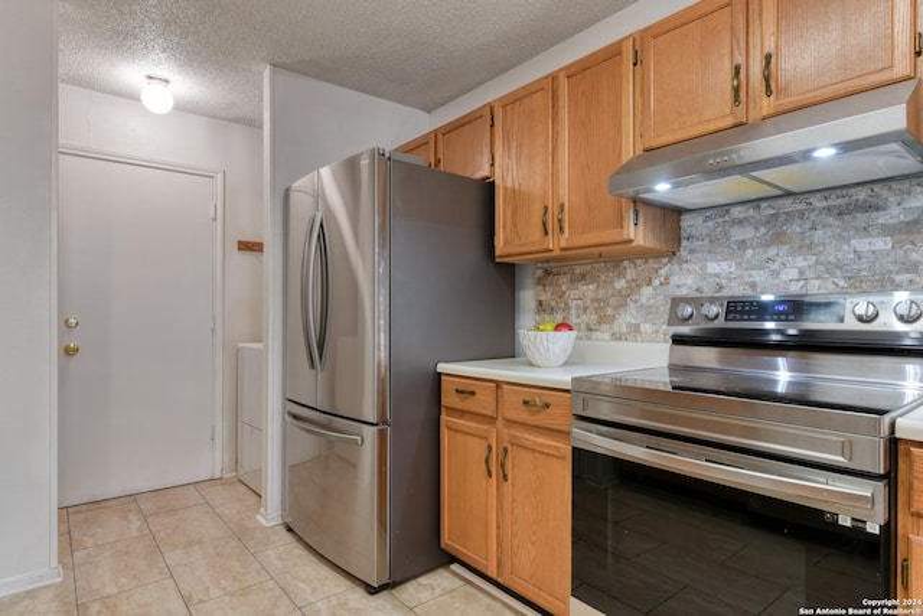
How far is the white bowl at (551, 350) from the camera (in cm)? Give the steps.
Edges: (519, 338), (576, 340)
Physical size ≈ 23.9 cm
Size in the image = √((576 − 519)² + (340 − 338)²) = 57 px
Focal length ≈ 510 px
Distance = focal length × physical size / size in the image = 510 × 23.9 / 57 = 213.8 cm
